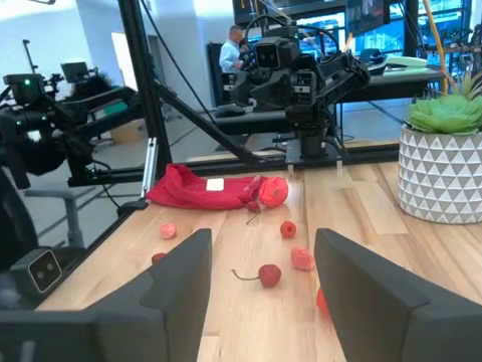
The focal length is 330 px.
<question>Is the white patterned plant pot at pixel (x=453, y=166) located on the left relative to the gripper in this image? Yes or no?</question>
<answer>No</answer>
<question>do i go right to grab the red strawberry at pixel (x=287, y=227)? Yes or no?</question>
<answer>Yes</answer>
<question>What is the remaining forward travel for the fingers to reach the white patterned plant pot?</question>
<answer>About 30.1 cm, forward only.</answer>
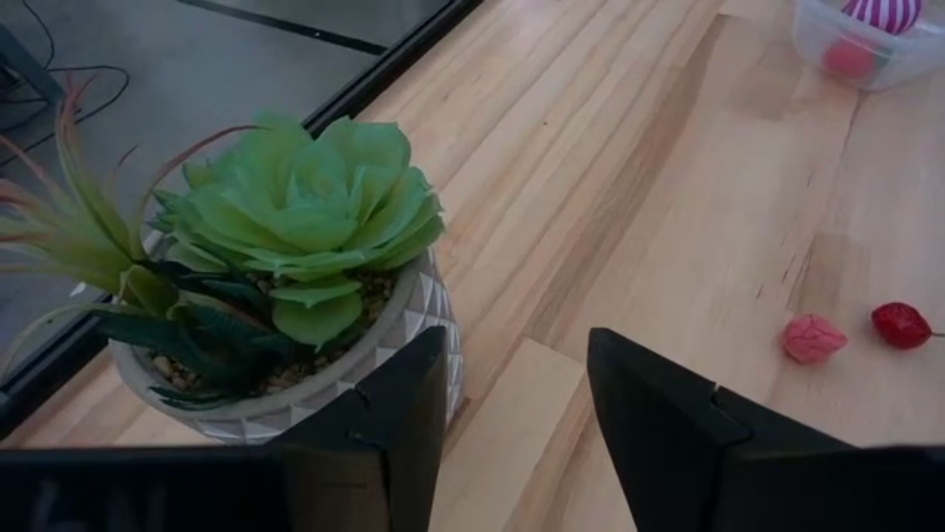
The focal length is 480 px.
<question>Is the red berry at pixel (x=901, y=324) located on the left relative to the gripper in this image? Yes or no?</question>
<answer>No</answer>
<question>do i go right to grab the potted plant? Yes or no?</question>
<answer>No</answer>
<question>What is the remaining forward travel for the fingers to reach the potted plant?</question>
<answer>About 4.2 cm, forward only.</answer>
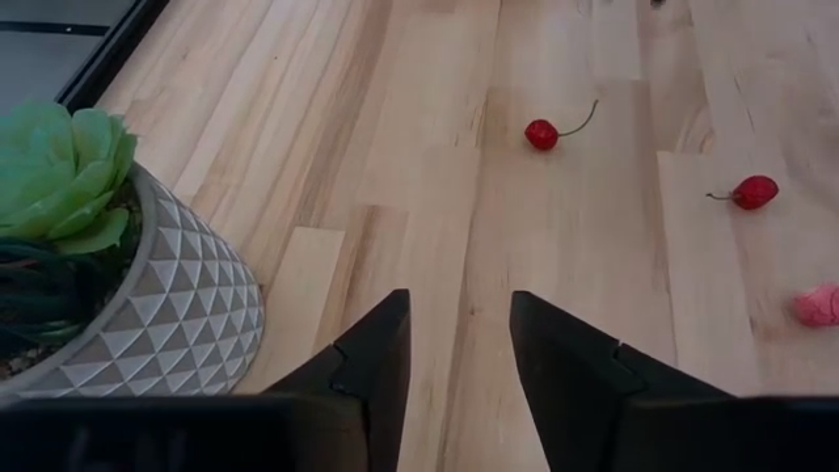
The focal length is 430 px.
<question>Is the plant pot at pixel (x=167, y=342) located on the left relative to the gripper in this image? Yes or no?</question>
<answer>Yes</answer>
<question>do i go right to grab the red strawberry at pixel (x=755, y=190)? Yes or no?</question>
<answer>Yes</answer>
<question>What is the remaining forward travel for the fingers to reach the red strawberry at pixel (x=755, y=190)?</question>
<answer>About 19.4 cm, forward only.</answer>
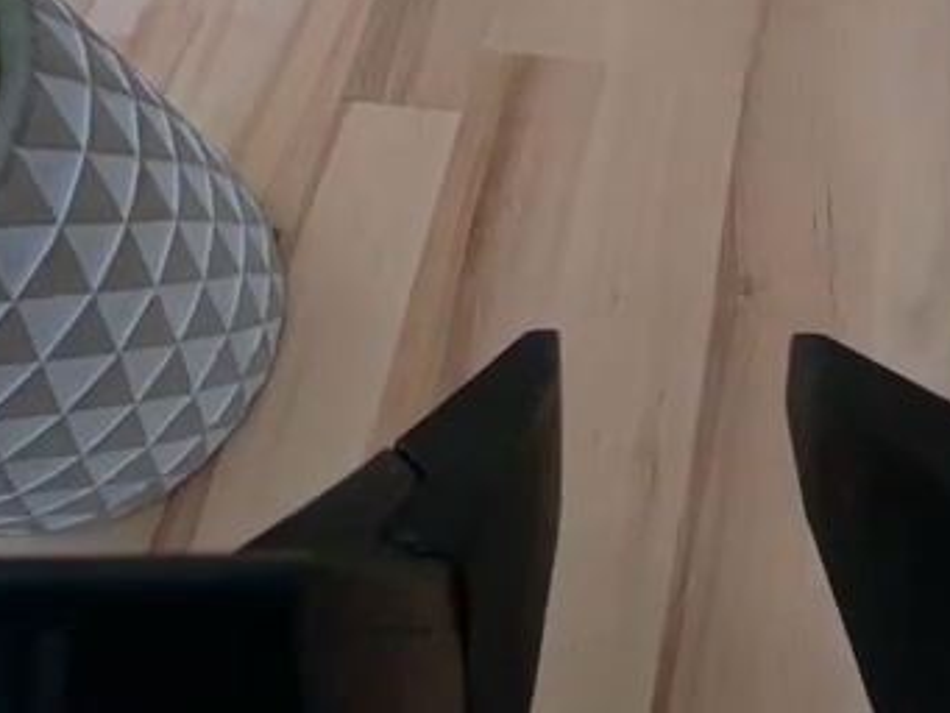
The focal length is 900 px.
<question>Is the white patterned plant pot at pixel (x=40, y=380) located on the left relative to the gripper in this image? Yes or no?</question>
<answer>Yes</answer>
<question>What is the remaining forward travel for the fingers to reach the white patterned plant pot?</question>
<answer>About 7.3 cm, forward only.</answer>
